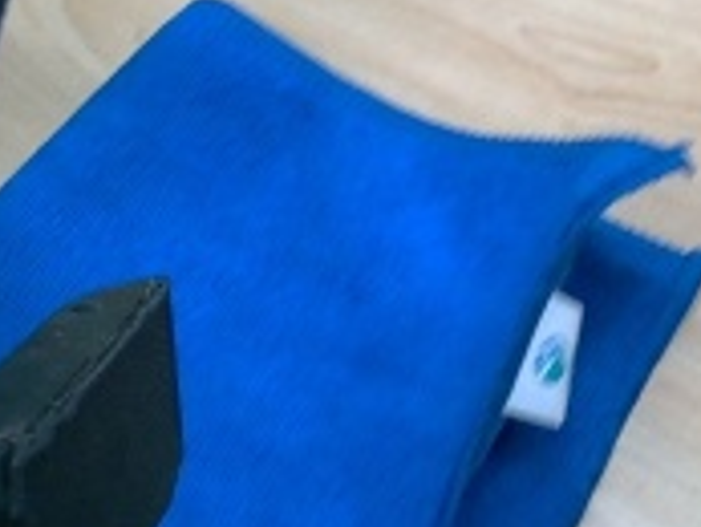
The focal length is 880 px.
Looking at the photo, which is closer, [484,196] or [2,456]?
[2,456]

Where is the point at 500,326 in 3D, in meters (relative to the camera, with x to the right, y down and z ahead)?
(0.029, 0.012, 0.166)

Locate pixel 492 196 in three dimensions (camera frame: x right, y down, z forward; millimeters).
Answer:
(30, -14, 182)

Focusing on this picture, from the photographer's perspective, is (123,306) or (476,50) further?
(476,50)

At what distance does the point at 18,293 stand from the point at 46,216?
18 mm

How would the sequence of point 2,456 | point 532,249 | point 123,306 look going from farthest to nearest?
point 532,249 > point 123,306 > point 2,456

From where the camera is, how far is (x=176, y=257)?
201 mm

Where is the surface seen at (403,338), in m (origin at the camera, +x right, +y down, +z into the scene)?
(0.011, 0.015, 0.181)

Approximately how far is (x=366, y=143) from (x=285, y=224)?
0.03 metres

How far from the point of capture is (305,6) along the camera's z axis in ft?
0.80

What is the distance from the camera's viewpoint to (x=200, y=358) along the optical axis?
186mm

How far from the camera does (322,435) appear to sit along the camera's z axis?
0.565ft

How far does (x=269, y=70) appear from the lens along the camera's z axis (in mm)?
207

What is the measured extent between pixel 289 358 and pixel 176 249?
40 mm

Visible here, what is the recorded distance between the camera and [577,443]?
162 millimetres

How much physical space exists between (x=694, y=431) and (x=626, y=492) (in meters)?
0.02

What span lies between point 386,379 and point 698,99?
102 mm

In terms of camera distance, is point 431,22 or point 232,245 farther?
point 431,22

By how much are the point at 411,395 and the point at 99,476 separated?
4.10 inches

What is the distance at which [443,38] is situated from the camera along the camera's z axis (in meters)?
0.23

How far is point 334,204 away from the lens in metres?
0.20

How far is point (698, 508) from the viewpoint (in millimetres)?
155

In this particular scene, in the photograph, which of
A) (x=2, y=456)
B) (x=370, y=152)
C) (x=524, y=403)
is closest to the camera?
(x=2, y=456)
